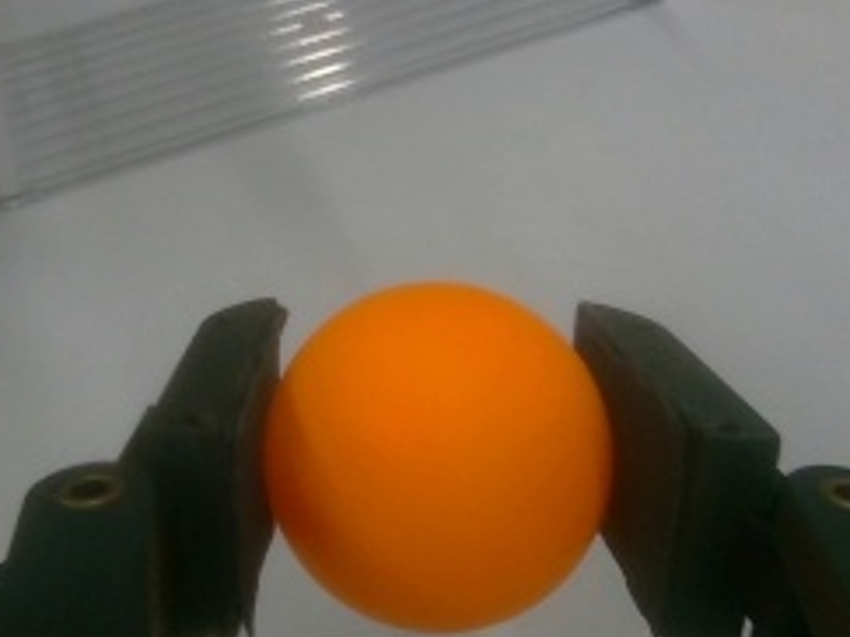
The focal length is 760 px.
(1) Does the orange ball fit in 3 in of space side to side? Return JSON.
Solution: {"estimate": true}
